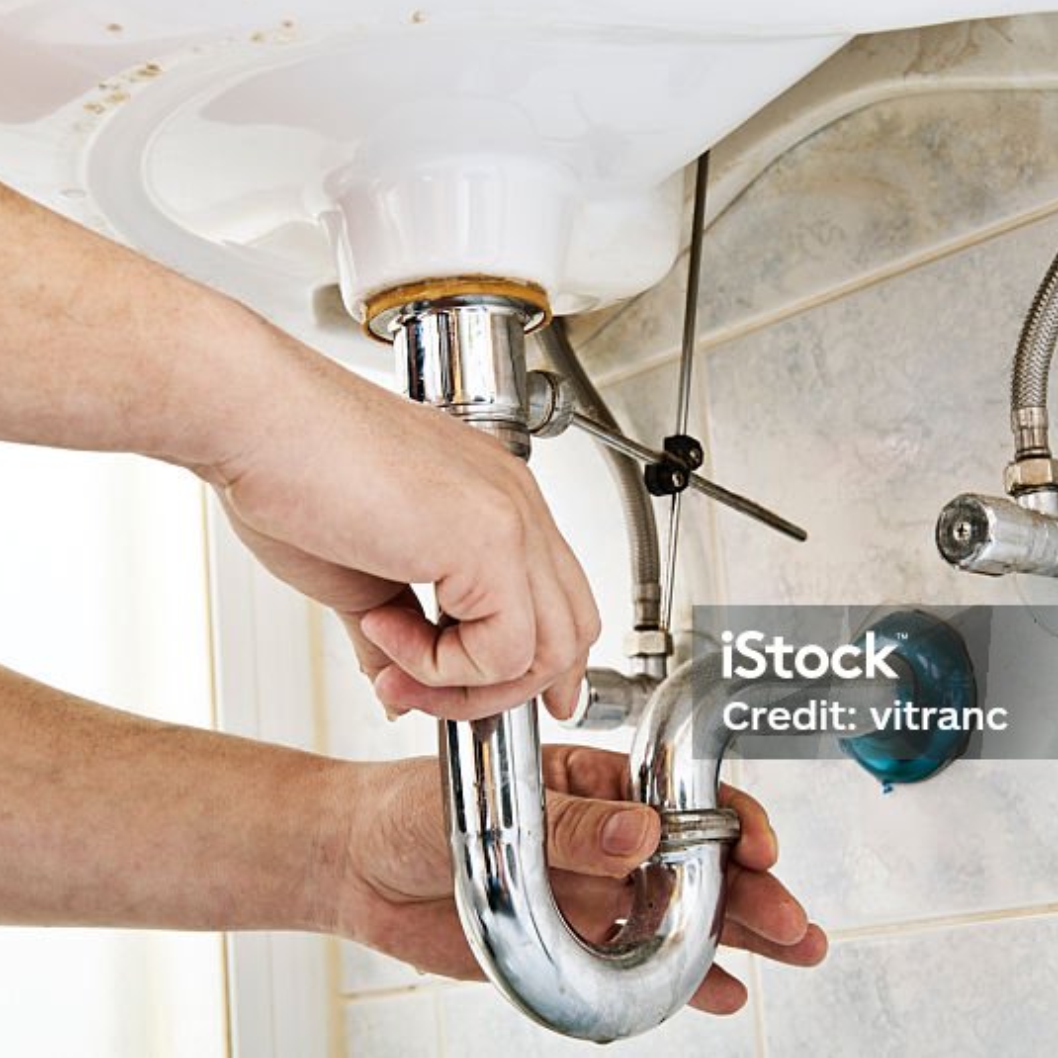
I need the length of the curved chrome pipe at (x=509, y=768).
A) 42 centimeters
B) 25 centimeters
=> B) 25 centimeters
